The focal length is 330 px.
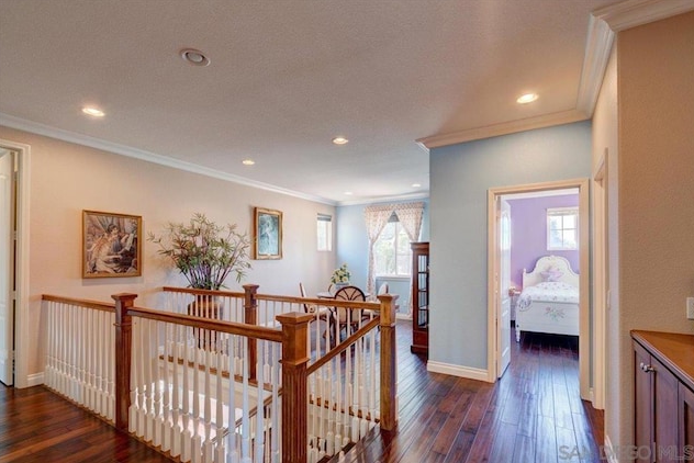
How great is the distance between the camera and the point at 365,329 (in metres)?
2.56

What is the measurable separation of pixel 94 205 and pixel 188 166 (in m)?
1.35

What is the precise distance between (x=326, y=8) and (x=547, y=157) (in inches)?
101

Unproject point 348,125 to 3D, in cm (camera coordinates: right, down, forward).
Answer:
(2, -108, 334)

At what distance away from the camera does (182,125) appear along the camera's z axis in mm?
3374

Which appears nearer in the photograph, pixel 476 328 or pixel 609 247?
pixel 609 247

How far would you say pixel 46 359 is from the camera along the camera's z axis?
3.42 m

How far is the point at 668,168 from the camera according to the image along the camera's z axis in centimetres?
170

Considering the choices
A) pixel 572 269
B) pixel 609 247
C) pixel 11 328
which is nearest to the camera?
pixel 609 247

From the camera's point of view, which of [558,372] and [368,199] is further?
[368,199]

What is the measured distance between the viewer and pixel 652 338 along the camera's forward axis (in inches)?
62.8

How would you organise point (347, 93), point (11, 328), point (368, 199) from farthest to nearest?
point (368, 199) → point (11, 328) → point (347, 93)

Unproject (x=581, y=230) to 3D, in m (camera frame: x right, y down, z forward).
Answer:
(2.20, -0.01, 3.08)

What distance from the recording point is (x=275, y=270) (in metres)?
6.41

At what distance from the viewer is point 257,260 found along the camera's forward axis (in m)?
6.01

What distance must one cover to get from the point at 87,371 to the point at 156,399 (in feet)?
3.65

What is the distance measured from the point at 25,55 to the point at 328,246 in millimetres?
6381

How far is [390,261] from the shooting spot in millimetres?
7799

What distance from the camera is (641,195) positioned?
1.74 metres

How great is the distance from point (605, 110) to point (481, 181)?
4.46ft

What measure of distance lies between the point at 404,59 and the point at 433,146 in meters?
1.71

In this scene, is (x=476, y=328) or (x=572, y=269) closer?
(x=476, y=328)

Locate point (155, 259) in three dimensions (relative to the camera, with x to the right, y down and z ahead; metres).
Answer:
(-2.54, 0.37, 4.38)
